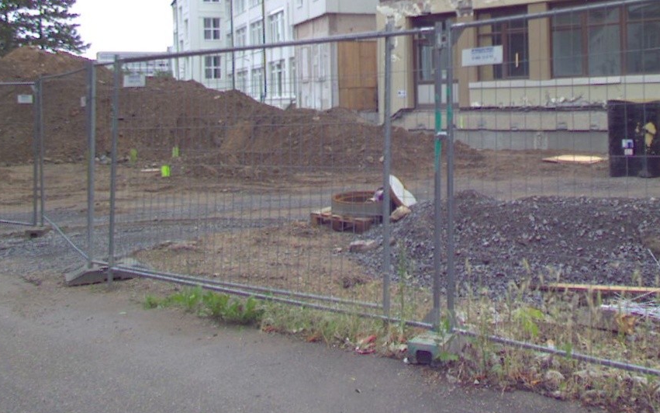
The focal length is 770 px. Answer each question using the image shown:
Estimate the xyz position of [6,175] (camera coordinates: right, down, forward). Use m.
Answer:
(-7.27, -0.71, 18.04)

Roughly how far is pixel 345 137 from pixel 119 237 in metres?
9.09

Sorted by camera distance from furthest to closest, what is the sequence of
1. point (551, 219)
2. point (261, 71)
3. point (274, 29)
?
point (261, 71)
point (274, 29)
point (551, 219)

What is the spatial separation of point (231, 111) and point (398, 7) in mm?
10118

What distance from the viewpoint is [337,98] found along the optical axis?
41.9 metres

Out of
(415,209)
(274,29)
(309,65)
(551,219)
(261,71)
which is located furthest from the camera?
(261,71)

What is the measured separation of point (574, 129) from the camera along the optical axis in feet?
81.8

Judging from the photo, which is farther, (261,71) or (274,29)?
(261,71)

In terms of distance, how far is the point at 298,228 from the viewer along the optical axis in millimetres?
9098

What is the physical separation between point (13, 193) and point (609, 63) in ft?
75.4

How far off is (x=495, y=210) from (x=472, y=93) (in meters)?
20.3

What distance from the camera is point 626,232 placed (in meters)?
6.88

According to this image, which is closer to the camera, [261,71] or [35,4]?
[261,71]

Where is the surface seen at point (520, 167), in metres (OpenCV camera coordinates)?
(4.46, -0.89, 17.85)

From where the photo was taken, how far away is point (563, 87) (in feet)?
81.5

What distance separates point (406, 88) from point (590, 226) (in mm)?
22752

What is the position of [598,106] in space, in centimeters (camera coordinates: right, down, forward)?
(868, -308, 2430)

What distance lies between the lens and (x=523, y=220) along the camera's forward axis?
740 centimetres

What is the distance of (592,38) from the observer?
28603 mm

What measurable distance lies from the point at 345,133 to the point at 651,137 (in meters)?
7.19

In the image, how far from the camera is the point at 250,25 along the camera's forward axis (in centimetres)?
7208

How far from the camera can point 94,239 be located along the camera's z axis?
33.4 ft

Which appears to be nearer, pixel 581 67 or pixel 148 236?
pixel 148 236
